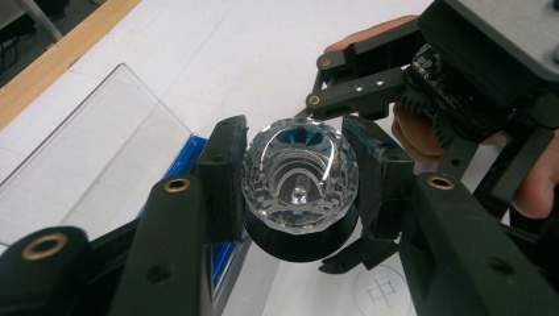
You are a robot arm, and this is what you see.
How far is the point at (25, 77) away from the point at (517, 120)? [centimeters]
53.6 cm

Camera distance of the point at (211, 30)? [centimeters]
38.1 cm

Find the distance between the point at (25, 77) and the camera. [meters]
0.392 m

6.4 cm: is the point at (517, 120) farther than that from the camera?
yes

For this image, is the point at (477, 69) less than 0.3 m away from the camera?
yes

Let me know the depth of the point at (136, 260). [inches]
2.1 in

